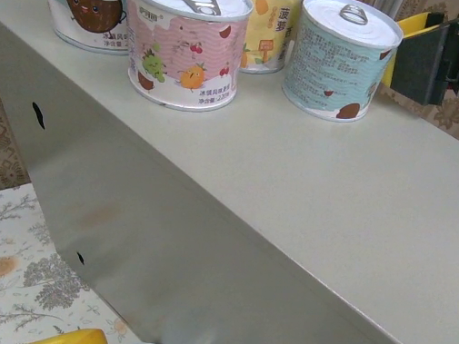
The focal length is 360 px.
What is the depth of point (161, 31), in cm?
19.7
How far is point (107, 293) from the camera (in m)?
0.446
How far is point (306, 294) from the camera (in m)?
0.184
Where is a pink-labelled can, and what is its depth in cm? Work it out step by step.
Position in the image: (186, 54)
Endpoints: (129, 53), (241, 53)
Size in the image = 241 - 129 = 112 px
Real size ≈ 7.0 cm
Depth = focal length × real size / size in the image = 360 × 7.0 / 112 = 22.5 cm
